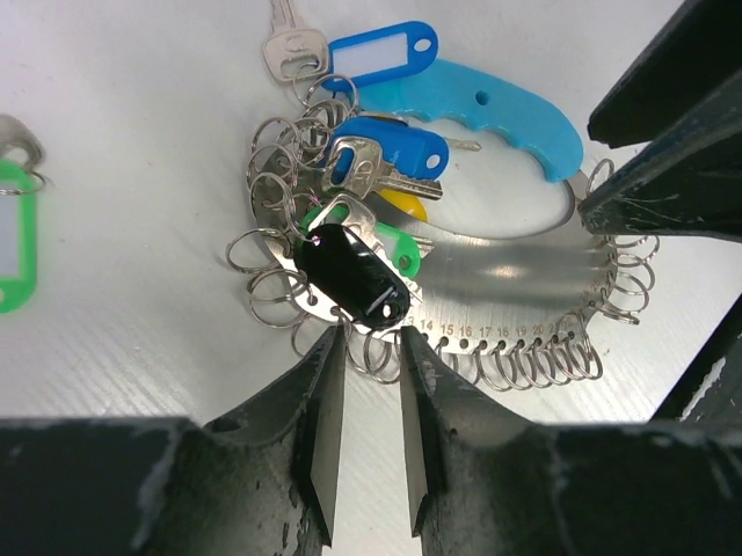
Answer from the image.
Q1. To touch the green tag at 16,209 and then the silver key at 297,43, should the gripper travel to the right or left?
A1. right

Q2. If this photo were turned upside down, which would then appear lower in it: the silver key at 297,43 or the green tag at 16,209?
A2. the silver key

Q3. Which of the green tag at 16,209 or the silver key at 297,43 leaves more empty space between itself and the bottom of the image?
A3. the silver key

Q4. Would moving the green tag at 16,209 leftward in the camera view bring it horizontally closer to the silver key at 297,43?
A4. no

